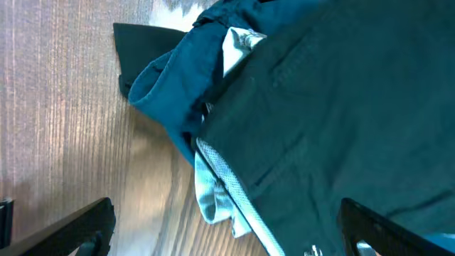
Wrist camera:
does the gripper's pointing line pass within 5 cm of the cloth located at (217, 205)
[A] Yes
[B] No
[B]
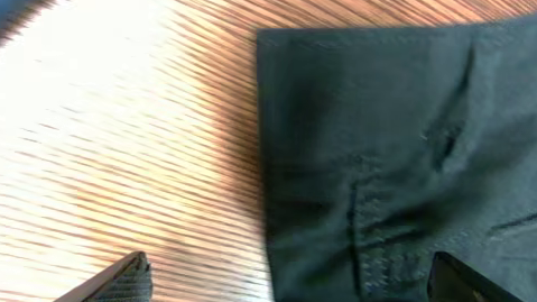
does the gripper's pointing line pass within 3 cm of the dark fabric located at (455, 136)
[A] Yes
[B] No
[B]
